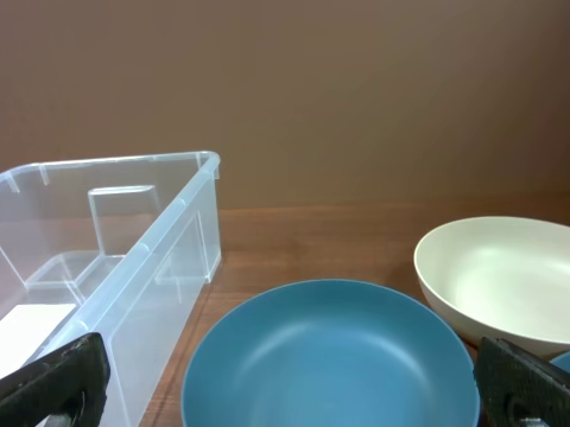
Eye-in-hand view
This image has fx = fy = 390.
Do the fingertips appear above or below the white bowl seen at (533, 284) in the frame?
below

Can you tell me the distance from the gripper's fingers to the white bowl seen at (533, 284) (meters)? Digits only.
0.397

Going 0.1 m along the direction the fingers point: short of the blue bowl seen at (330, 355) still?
yes

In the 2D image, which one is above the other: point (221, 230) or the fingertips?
point (221, 230)

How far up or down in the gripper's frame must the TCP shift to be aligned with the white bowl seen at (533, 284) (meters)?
0.166 down

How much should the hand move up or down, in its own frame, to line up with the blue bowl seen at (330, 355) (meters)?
0.183 down

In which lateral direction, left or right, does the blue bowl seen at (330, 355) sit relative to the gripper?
right

